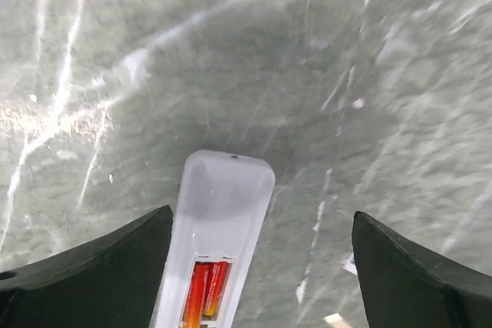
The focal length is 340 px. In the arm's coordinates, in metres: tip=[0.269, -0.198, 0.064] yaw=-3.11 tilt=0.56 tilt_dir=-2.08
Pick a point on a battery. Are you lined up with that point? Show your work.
Battery: pixel (191, 319)
Going straight down, the gripper lands at: (243, 185)
Error right in the picture ≈ -0.035 m
Error up in the picture ≈ -0.083 m
Picture right, in the arm's axes = (cos(yaw), sin(yaw)) = (cos(-3.11), sin(-3.11)) = (-1.000, -0.032)
Picture up, in the arm's axes = (-sin(yaw), cos(yaw)) = (0.032, -1.000)
Move = error right × picture right + error up × picture up = -0.035 × (-1.000, -0.032) + (-0.083) × (0.032, -1.000) = (0.032, 0.084) m
New position = tip + move = (0.269, -0.198) + (0.032, 0.084) = (0.301, -0.114) m
Length of the move = √(0.032² + 0.084²) = 0.090 m
Lined up (within 0.02 m)? 0.090 ≥ 0.02, so no
